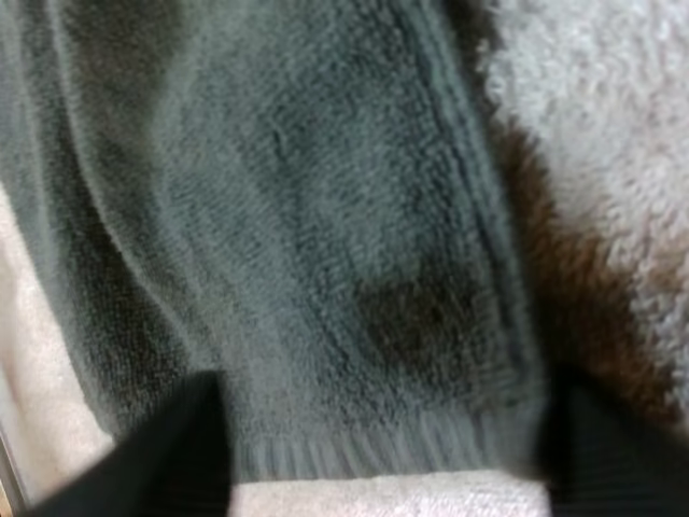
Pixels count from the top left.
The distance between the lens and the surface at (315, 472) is 0.185 m.
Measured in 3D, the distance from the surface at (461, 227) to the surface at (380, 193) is 0.019 m.
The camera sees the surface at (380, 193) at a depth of 0.120 m.
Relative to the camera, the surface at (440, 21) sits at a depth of 0.118 m.
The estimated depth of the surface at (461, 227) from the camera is 0.109 m.
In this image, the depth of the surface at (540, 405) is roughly 0.106 m.
